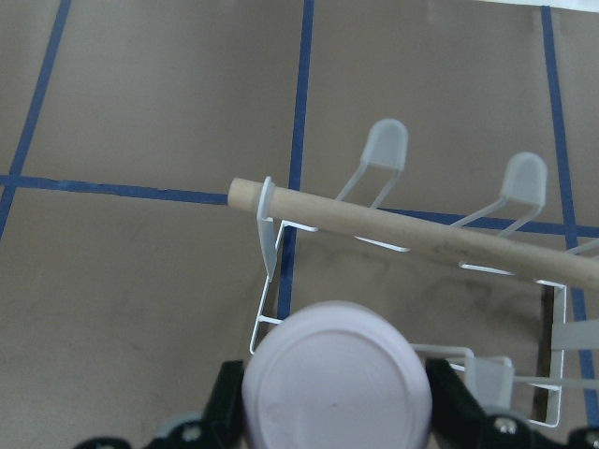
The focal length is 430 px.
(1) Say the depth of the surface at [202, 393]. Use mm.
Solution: 317 millimetres
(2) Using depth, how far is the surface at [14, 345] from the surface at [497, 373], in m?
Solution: 0.333 metres
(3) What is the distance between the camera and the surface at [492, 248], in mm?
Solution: 179 millimetres
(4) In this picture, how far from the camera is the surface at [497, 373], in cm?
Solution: 18.3 centimetres
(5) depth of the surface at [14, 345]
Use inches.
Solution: 12.7 inches
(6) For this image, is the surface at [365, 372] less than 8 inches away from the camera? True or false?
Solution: True
